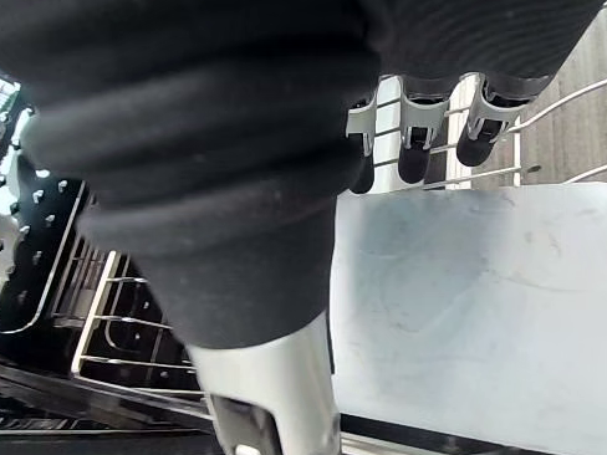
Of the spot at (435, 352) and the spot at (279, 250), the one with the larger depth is the spot at (435, 352).
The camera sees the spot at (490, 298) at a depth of 0.101 m.
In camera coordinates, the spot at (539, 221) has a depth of 0.098 m.
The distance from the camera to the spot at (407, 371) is 0.102 m.
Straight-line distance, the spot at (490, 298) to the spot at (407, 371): 0.031 m.
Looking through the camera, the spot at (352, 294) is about 0.120 m away.
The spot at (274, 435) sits 0.066 m from the camera.
